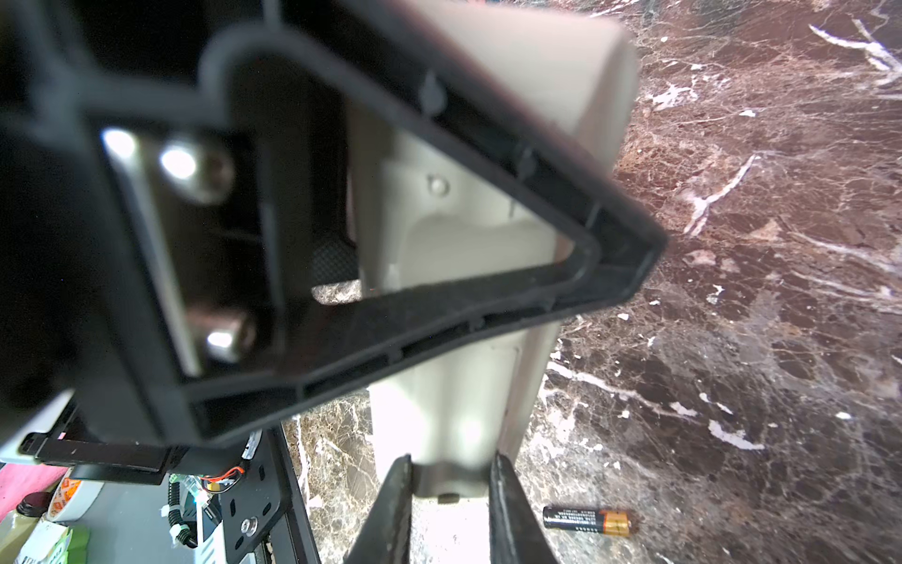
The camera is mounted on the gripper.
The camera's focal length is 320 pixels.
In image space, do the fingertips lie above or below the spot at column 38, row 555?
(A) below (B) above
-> (B)
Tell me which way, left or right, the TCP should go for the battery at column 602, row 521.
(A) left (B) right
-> (B)
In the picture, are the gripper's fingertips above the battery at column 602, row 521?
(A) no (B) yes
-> (B)
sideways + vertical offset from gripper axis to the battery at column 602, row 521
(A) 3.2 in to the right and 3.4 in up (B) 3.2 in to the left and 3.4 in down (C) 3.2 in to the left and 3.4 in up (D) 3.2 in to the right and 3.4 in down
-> (D)
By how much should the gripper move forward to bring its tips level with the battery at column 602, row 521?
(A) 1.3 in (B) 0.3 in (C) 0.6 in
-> (A)
